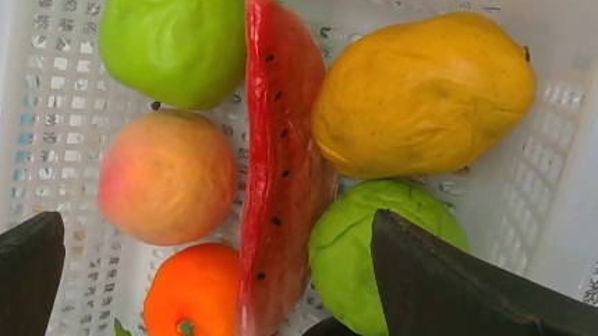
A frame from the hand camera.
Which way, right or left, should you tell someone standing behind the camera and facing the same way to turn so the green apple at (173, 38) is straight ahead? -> left
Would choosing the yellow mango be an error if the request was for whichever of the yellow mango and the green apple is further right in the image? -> no
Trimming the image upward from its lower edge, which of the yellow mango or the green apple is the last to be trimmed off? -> the green apple
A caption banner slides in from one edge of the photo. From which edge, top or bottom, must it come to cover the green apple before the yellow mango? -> top
